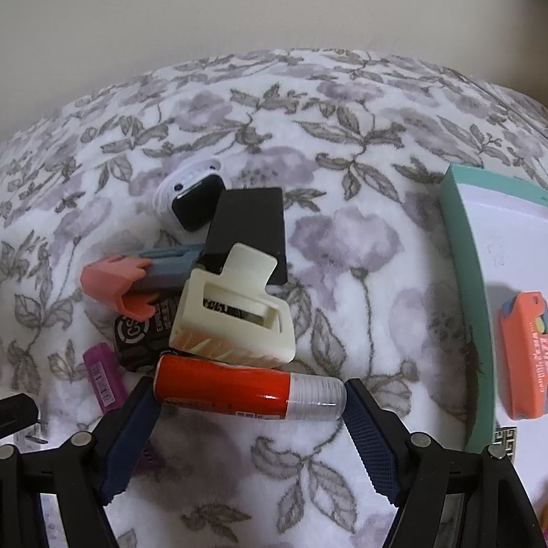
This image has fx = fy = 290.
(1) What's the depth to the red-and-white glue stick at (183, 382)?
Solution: 103mm
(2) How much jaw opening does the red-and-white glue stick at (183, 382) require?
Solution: 19mm
